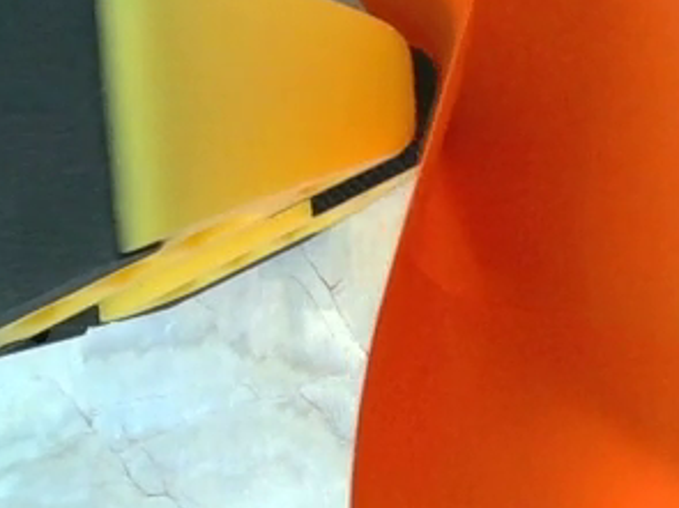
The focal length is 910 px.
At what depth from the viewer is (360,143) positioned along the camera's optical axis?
0.11 m

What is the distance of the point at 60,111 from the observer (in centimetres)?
9.7

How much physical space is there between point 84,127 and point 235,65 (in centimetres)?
1.7

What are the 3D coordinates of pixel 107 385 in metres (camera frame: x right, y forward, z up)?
(-0.058, 0.231, -0.033)

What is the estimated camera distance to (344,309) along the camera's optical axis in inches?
6.23

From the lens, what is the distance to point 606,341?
0.11 meters

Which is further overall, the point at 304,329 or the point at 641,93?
the point at 304,329

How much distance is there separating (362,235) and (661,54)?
0.202ft

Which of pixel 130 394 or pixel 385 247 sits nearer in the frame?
pixel 385 247

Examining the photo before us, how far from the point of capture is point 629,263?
0.364ft

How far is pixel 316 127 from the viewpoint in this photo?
0.11m

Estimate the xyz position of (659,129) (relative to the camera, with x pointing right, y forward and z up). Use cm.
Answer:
(3.9, 10.8, 1.5)

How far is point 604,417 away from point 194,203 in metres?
0.06

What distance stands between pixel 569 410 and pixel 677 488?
0.02 meters

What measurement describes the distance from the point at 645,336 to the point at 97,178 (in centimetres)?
6.7

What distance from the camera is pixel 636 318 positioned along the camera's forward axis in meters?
0.11

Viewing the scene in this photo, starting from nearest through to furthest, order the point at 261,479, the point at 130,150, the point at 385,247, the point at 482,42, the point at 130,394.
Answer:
the point at 130,150 < the point at 482,42 < the point at 385,247 < the point at 261,479 < the point at 130,394

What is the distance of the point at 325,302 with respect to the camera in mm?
162

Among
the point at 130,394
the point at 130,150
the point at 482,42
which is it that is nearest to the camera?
the point at 130,150

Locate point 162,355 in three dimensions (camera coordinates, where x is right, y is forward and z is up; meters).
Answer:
(-0.040, 0.209, -0.023)

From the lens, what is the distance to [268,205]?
0.11 m

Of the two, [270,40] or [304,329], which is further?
[304,329]

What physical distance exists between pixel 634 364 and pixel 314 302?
0.222 feet
